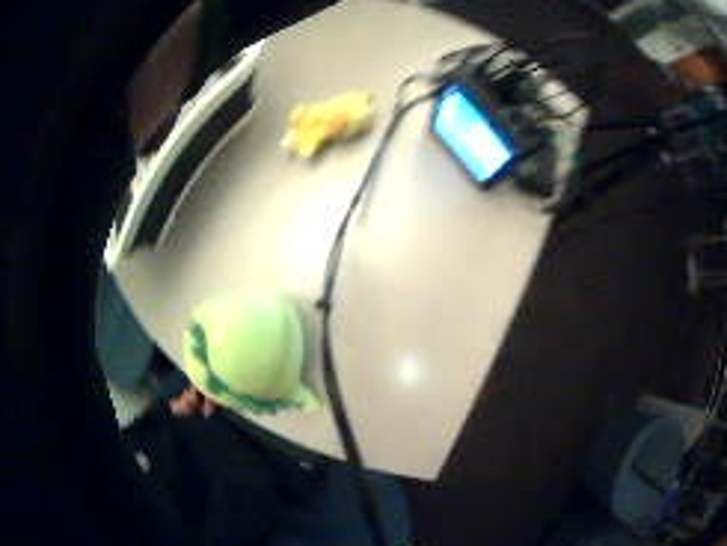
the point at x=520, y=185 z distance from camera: 26.3 cm
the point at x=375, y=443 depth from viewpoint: 26.5 cm
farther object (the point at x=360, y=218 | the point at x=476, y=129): the point at x=360, y=218
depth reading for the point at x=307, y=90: 30.1 cm
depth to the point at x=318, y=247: 28.4 cm
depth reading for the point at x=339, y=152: 29.0 cm
